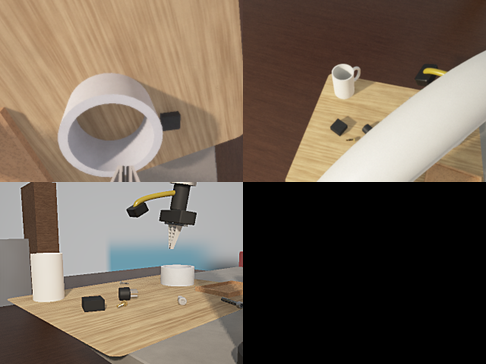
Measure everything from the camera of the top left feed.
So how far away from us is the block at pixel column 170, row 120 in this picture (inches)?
8.4

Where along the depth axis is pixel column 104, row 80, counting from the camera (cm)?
18.2

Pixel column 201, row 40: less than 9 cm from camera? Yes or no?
No.

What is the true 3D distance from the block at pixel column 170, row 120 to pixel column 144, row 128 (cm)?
3.0

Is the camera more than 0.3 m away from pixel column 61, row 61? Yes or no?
No.

